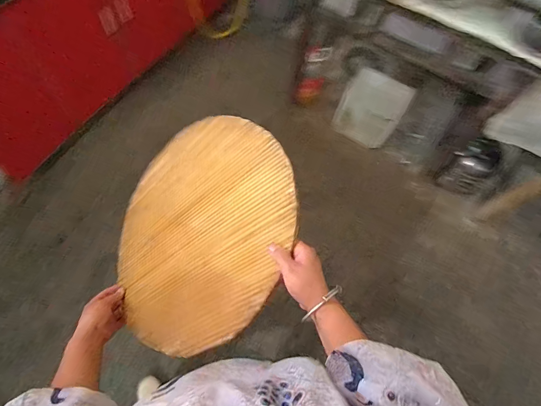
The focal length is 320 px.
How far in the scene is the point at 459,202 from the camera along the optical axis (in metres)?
1.712

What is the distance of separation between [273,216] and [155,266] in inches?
11.18

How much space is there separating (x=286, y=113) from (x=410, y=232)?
99.5cm

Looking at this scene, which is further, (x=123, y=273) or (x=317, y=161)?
(x=317, y=161)

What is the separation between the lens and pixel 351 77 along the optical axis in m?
1.700

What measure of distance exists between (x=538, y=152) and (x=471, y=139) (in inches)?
14.39

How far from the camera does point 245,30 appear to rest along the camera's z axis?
2059mm

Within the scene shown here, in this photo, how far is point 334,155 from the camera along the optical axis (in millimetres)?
1956

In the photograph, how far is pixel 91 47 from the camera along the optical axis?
1.499 meters

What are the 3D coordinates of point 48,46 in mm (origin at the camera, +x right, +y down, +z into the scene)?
(-968, -684, 1366)

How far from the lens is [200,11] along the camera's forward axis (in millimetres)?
1881

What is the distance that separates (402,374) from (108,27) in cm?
180.9

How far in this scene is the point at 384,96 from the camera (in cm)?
169.2

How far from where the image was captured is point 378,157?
186.5 cm

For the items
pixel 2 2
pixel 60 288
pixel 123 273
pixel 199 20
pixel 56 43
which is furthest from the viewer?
pixel 199 20

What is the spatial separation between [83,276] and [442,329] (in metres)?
1.758

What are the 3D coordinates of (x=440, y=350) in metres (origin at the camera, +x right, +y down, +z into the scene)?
(0.765, 0.666, 1.431)

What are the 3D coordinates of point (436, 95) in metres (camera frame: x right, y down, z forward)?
(0.815, -0.531, 1.575)

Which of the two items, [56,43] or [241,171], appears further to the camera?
[56,43]

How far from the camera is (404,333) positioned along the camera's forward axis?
1.488 meters

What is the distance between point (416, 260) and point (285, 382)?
151.8cm

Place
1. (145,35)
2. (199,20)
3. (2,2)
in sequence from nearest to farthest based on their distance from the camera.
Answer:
(2,2)
(145,35)
(199,20)

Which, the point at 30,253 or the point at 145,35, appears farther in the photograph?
the point at 145,35
